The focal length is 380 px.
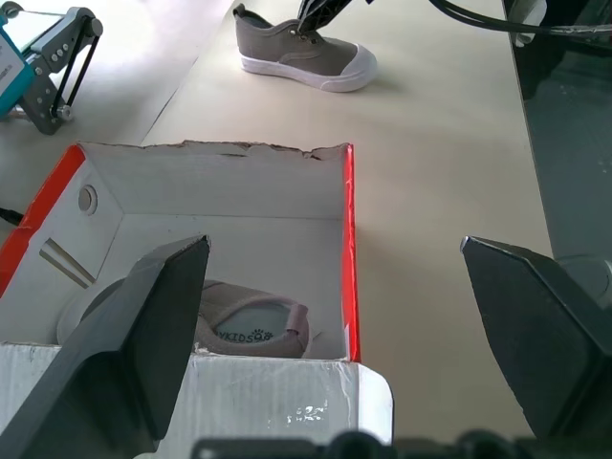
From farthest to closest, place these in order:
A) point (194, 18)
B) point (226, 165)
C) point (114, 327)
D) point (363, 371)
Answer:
point (194, 18) > point (226, 165) > point (363, 371) > point (114, 327)

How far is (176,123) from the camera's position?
38.6cm

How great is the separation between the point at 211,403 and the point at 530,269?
0.137 meters

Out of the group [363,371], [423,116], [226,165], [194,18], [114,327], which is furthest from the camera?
[194,18]

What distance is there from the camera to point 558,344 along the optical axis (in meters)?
0.067

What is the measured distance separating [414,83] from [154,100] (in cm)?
28.3

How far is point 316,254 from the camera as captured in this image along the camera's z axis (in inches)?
11.29

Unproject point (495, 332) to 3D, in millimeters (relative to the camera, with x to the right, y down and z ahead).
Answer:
(45, 24, 87)

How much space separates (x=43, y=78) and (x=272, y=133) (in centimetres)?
22.4

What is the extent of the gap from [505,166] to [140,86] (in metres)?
0.389

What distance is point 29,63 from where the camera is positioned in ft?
1.121

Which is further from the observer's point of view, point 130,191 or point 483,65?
point 483,65

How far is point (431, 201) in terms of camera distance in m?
0.314

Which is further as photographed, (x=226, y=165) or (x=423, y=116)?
(x=423, y=116)

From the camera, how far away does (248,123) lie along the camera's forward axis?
1.256 ft

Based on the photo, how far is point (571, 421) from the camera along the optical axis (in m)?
0.065

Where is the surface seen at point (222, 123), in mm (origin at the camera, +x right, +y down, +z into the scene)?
(-82, -109, 384)

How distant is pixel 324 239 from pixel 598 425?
0.237m

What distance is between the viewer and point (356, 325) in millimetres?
169

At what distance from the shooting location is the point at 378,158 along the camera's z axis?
346 millimetres

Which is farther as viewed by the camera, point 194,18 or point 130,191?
point 194,18

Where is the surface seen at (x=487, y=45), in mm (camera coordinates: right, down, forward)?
(218, -220, 441)

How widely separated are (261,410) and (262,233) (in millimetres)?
160
